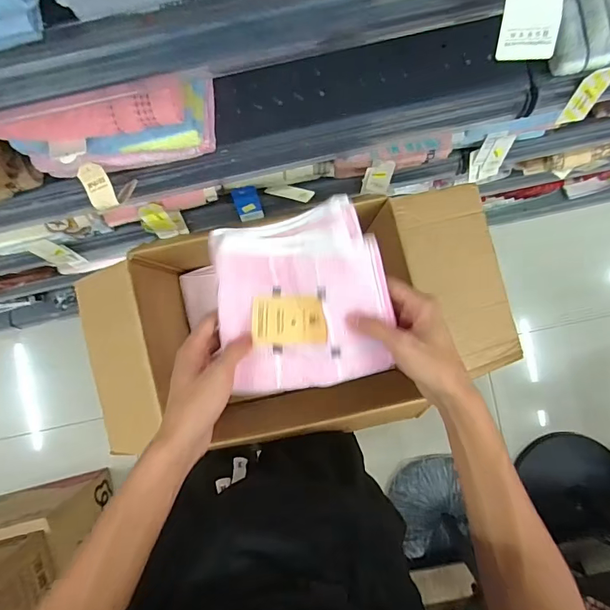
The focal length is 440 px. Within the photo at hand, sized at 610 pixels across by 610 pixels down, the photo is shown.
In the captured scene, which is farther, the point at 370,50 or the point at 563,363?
the point at 563,363

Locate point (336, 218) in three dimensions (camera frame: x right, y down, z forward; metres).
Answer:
(0.030, -0.082, 0.414)

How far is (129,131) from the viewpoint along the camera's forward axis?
41.2cm

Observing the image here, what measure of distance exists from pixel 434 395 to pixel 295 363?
141 mm

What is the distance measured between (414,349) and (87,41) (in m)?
0.341

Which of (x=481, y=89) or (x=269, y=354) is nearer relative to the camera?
(x=269, y=354)

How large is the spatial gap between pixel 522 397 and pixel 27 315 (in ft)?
5.421

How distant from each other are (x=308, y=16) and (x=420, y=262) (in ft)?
1.363

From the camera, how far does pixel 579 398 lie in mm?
1451

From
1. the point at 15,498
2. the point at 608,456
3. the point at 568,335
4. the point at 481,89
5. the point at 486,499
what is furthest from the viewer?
the point at 568,335

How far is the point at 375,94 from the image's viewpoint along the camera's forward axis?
515mm

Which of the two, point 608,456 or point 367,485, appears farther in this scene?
point 608,456

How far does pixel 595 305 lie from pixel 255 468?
1.639m

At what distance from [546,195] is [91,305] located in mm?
1229

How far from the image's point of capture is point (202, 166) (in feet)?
1.742

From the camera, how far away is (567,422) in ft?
4.811

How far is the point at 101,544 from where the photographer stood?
0.338 m

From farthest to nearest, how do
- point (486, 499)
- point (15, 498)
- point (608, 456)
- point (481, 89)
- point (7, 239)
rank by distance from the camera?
point (608, 456), point (15, 498), point (7, 239), point (481, 89), point (486, 499)

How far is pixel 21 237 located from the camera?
2.111 feet

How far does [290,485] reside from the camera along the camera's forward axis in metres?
0.498

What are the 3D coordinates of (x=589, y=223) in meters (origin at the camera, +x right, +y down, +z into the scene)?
(1.056, -0.303, 1.619)

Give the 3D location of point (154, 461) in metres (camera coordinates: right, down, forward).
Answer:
(-0.127, 0.132, 0.368)

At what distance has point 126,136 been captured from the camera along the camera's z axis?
421 millimetres
